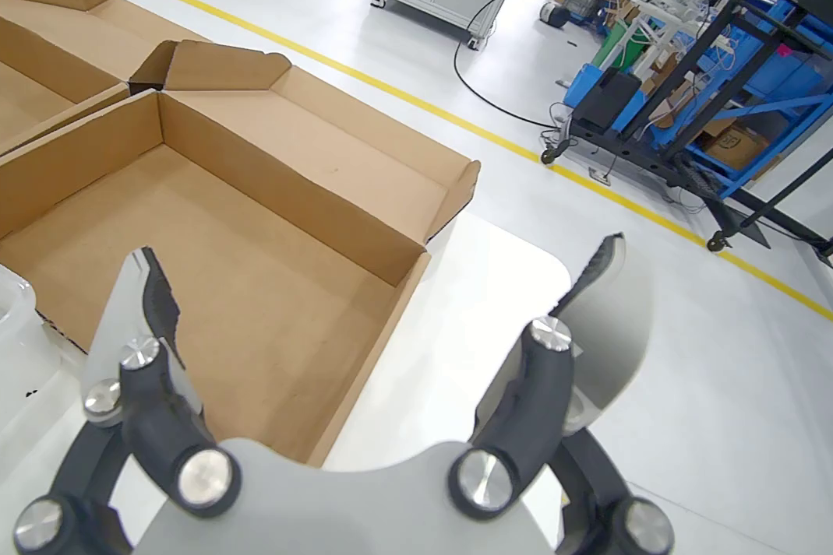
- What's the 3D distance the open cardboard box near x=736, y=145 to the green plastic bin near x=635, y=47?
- about 848 mm
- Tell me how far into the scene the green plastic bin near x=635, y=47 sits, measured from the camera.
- about 2212 mm
